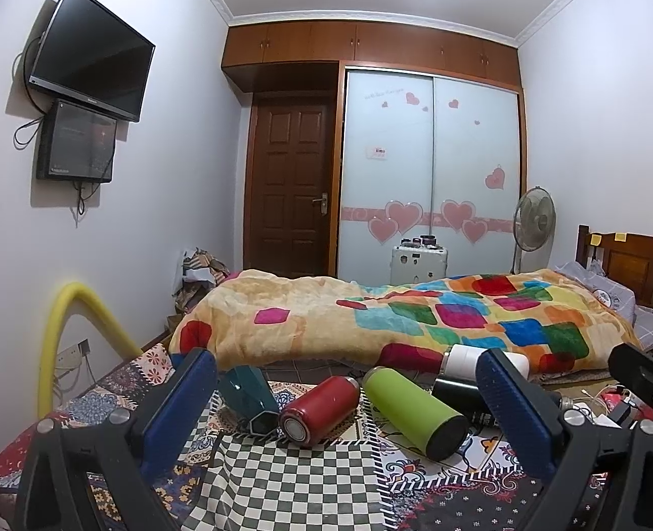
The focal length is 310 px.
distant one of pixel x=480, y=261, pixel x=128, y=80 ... Pixel x=480, y=261.
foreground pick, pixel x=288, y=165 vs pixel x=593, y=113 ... Pixel x=593, y=113.
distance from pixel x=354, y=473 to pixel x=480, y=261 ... 225.2 cm.
